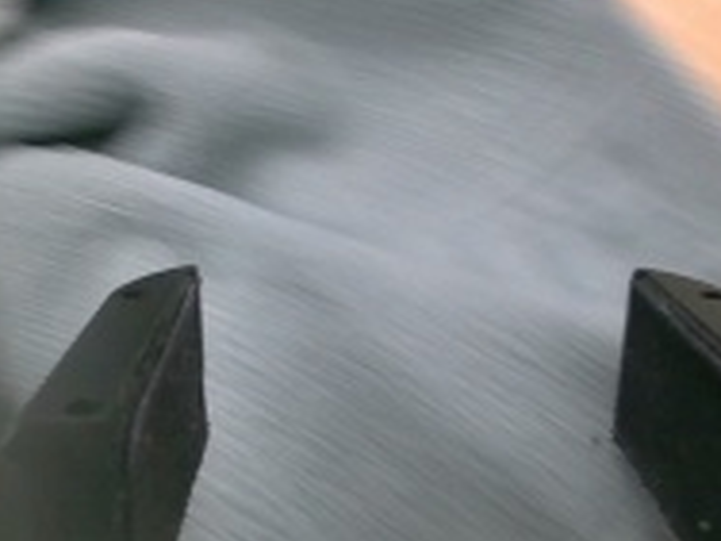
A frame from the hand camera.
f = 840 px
(1) Where along the depth axis is the spot at column 186, row 232, counting from the camera? Give it in inches.
Solution: It's roughly 6.6 in from the lens.
(2) Where along the depth axis is the spot at column 205, row 155, counting from the camera? Give it in inches.
Solution: It's roughly 7.5 in from the lens.
(3) Where along the depth axis is the spot at column 439, row 97, counting from the camera? Give it in inches.
Solution: It's roughly 7.6 in from the lens.
(4) Where along the depth axis is the spot at column 40, row 205, counting from the camera? Give it in inches.
Solution: It's roughly 6.9 in from the lens.
(5) Where along the depth axis is the spot at column 481, row 117, counting from the camera? Give it in inches.
Solution: It's roughly 7.4 in from the lens.
(6) Where along the depth axis is the spot at column 9, row 508, counting from the camera? Give it in inches.
Solution: It's roughly 2.5 in from the lens.
